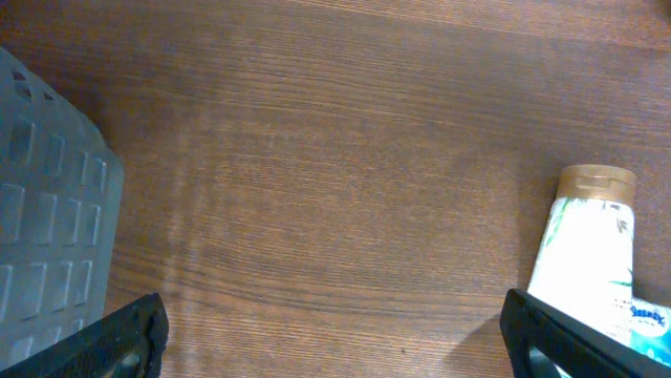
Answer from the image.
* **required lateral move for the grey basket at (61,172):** Left.
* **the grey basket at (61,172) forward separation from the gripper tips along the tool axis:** 4 inches.
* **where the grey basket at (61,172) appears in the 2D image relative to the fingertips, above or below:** Above.
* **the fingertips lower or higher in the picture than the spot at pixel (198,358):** Higher.
